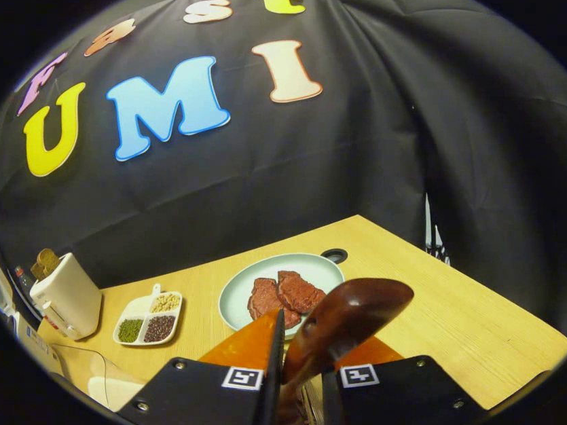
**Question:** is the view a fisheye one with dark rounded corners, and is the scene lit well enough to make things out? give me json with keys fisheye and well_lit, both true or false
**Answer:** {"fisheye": true, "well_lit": true}

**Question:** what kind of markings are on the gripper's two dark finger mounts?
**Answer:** each one has a square black and white marker on it, like a little printed tag.

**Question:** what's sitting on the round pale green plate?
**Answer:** two reddish-brown pieces that look like meat are on the plate.

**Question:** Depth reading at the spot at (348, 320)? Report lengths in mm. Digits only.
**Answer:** 54

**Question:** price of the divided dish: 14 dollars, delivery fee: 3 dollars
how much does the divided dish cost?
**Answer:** 14 dollars

